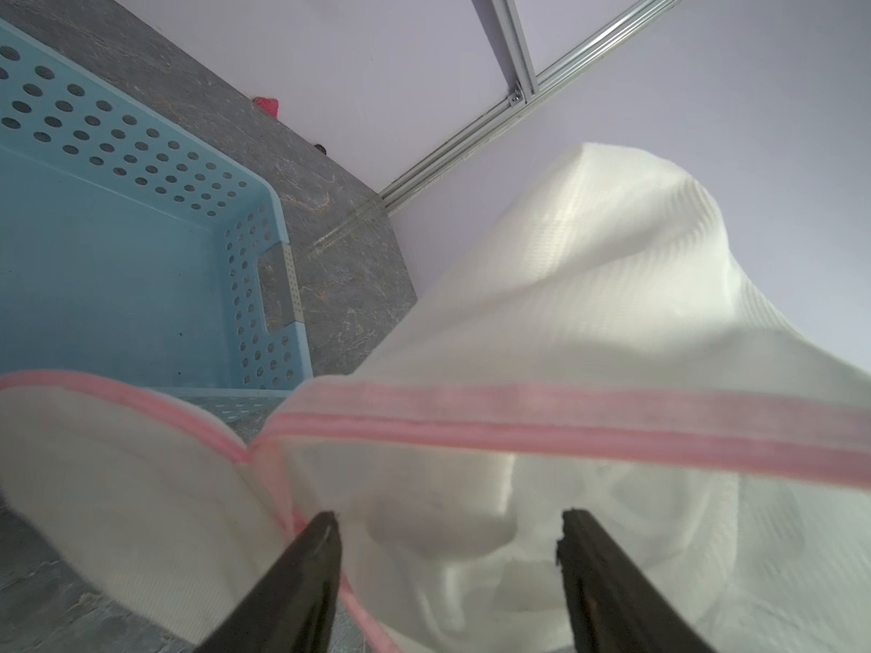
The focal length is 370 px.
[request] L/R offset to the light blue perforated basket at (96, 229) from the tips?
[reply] Estimate: 272 millimetres left.
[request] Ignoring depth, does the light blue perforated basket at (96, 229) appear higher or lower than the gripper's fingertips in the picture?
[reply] The light blue perforated basket at (96, 229) is higher in the picture.
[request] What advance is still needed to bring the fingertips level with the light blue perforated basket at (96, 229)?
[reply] Still 222 millimetres.
